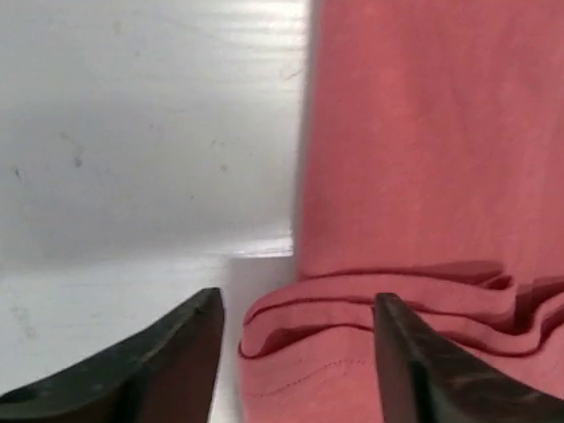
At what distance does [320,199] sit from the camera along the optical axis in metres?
0.180

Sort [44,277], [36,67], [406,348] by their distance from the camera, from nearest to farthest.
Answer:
1. [406,348]
2. [36,67]
3. [44,277]

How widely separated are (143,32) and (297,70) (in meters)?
0.045

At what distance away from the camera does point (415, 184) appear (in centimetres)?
18.3

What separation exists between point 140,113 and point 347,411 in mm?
142

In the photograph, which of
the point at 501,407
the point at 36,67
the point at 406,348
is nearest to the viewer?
the point at 501,407

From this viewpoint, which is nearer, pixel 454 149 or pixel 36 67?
pixel 36 67

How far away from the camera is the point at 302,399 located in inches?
8.12

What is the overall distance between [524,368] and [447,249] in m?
0.076

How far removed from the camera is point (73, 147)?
0.162m

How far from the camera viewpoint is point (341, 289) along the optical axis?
191 mm

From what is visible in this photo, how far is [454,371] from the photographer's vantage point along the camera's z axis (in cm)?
8.5

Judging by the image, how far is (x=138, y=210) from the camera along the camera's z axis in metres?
0.172

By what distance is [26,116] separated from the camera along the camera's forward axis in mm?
157

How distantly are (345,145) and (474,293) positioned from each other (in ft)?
0.268

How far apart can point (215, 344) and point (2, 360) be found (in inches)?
3.56

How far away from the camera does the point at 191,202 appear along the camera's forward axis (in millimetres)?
173

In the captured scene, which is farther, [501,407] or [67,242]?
[67,242]

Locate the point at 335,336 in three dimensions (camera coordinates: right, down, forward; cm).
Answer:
(2.0, 4.7, 19.3)

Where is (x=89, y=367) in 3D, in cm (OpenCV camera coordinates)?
(-3.3, 2.7, 9.2)

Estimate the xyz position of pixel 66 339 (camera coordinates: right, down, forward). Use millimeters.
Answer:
(-74, 44, 183)

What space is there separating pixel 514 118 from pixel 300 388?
0.418 ft
